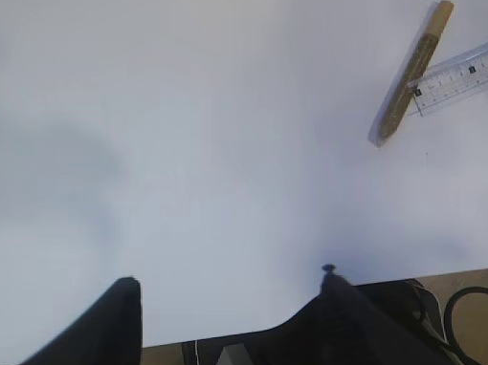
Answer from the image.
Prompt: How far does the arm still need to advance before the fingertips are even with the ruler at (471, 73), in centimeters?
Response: 29.9 centimeters

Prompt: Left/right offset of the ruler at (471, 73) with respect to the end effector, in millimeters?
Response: right: 202 millimeters

